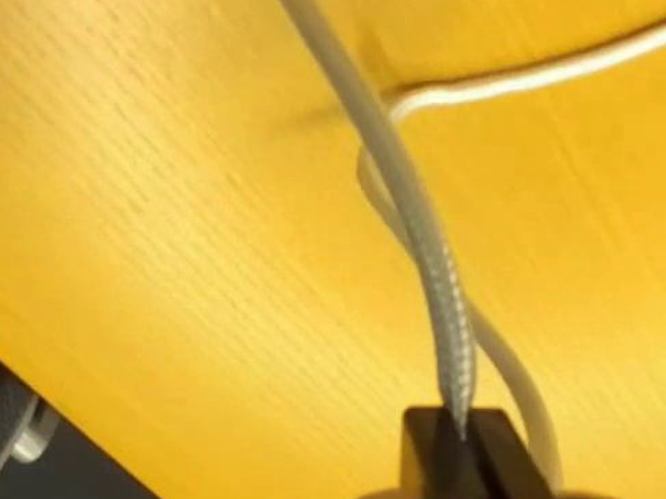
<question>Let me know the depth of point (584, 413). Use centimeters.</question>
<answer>About 47.1 cm.</answer>
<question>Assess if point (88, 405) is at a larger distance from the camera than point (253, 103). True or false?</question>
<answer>True.</answer>
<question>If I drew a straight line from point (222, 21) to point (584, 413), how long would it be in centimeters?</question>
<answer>About 25.9 cm.</answer>
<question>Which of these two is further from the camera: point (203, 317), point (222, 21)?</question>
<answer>Point (203, 317).</answer>
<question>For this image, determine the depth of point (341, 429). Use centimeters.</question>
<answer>About 45.9 cm.</answer>
